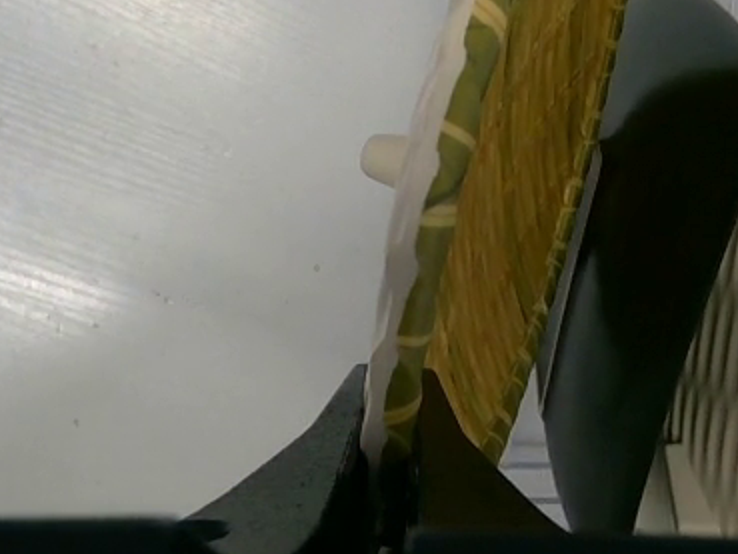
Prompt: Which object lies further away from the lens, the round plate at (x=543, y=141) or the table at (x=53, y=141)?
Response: the table

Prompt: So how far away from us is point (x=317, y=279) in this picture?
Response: 40 cm

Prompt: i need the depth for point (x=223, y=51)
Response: 37 cm

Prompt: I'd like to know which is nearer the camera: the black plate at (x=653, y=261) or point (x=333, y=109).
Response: the black plate at (x=653, y=261)

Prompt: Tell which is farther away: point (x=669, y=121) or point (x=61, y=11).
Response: point (x=61, y=11)

